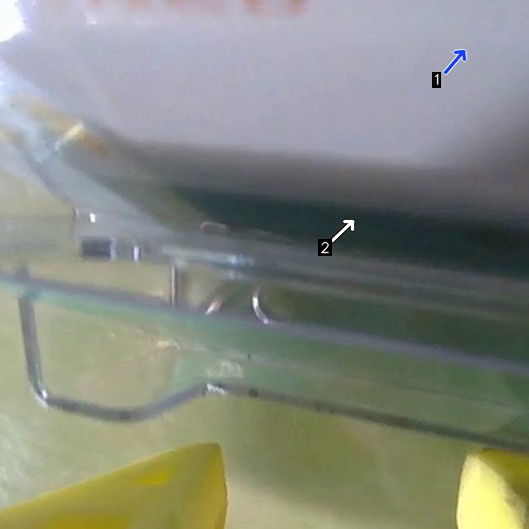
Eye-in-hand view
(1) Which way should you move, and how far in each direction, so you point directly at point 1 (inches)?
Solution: Right 1 inch and up 2 inches.
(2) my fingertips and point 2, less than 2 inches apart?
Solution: Yes.
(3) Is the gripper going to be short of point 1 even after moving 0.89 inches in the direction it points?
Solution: No.
